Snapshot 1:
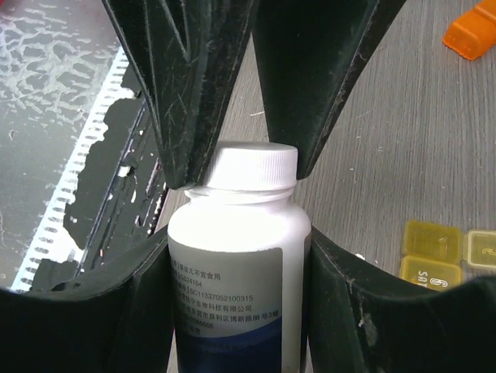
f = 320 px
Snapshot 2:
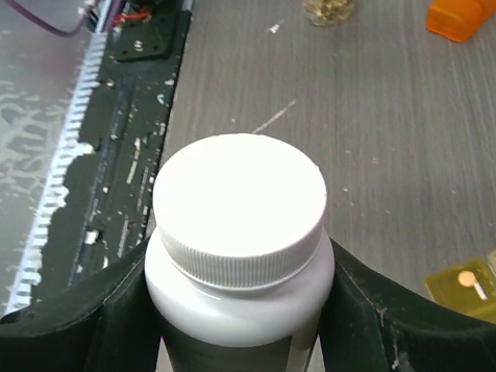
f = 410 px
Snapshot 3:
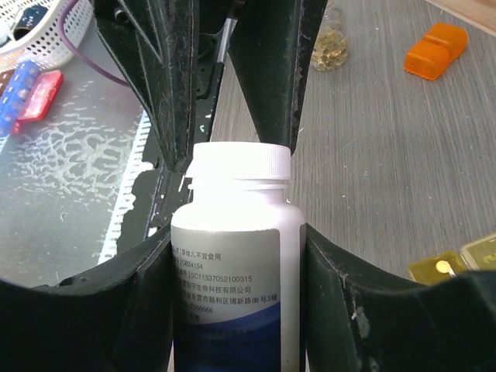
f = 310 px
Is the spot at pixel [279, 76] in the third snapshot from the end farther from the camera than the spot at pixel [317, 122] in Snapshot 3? No
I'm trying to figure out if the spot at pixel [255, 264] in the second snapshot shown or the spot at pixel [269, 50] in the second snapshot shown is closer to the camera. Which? The spot at pixel [255, 264] in the second snapshot shown
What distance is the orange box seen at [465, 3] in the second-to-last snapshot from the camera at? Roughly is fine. 0.34 metres
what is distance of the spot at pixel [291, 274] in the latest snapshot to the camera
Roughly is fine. 0.10 metres
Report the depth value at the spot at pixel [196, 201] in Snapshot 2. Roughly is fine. 0.09 metres
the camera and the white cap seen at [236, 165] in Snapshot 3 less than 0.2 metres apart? Yes
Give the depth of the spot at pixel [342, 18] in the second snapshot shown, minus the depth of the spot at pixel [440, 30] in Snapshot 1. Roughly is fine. 0.06 metres
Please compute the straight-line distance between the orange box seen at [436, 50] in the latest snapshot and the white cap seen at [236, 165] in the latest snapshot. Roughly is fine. 0.34 metres
